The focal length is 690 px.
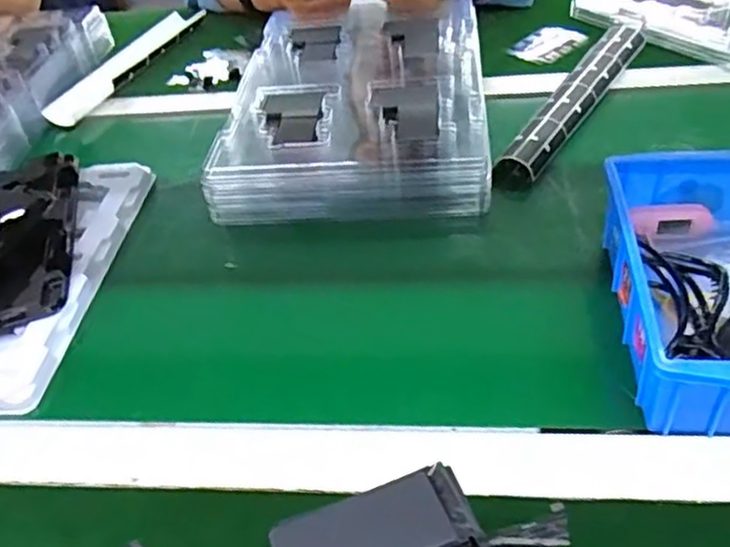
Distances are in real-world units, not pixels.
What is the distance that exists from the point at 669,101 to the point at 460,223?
0.27 metres

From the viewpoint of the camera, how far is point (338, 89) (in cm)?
63.7

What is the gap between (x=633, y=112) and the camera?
66.0 cm

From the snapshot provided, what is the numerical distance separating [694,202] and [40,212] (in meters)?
0.49

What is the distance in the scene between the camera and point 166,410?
21.24 inches

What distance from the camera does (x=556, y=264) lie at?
20.62 inches

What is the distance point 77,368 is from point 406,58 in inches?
17.10

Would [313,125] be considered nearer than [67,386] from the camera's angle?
No

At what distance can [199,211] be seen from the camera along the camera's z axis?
615 millimetres

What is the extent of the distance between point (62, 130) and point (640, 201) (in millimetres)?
600

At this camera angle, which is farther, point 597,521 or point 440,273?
point 440,273

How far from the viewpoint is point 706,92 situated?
67.5 centimetres

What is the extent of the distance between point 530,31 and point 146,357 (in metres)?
0.59

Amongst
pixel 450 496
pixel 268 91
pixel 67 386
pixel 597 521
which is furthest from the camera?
pixel 268 91

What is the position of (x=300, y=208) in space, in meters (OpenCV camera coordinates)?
(-0.056, -0.056, 0.596)

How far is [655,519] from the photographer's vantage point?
0.34 metres

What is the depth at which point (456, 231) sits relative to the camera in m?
0.56

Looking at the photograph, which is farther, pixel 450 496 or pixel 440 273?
pixel 440 273

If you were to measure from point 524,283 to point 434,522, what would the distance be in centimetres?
27.7

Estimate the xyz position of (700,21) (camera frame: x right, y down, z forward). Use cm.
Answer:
(36.3, -27.3, 74.3)

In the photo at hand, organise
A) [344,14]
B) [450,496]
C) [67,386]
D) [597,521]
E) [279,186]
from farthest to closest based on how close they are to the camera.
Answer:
[344,14], [279,186], [67,386], [597,521], [450,496]

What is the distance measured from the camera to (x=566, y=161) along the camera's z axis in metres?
0.60

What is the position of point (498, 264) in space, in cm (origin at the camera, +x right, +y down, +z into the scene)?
(10.5, -0.7, 54.2)
